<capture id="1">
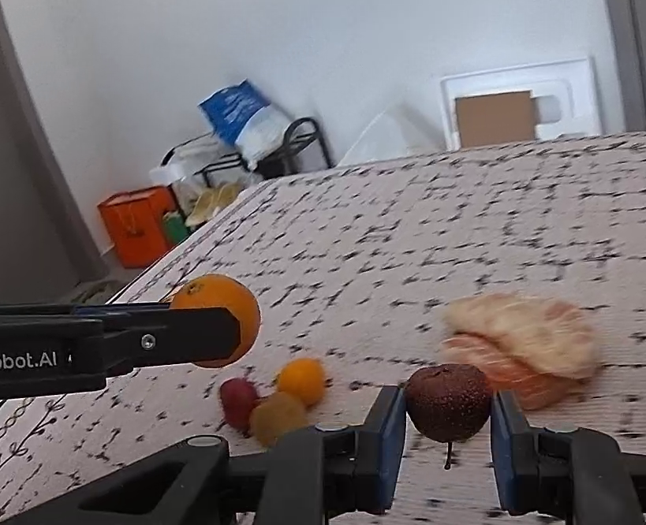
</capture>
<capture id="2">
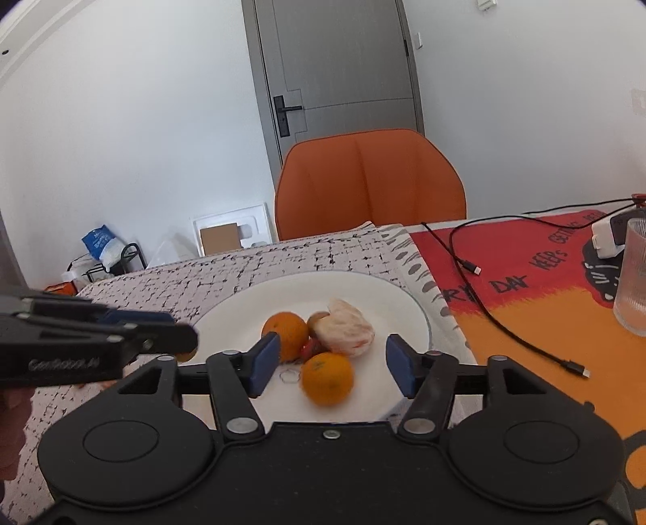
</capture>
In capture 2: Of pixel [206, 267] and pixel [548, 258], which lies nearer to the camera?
pixel [548, 258]

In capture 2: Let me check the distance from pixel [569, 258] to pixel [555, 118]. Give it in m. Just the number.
0.5

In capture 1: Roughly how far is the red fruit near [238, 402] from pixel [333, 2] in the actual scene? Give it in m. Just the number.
1.7

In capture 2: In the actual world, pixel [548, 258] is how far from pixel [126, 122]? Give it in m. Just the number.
2.1

